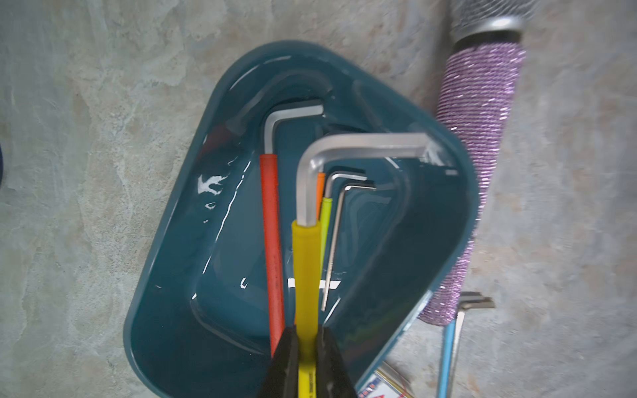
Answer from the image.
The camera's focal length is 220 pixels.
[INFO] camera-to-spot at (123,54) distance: 0.175 meters
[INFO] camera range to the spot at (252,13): 0.165 meters
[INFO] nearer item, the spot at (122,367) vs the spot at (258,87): the spot at (258,87)
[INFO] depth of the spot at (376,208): 0.189 meters
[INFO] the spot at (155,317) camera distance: 0.170 meters
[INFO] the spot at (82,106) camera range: 0.184 meters
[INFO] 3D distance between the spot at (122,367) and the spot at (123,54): 0.293 meters
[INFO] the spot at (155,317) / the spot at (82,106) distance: 0.173 meters
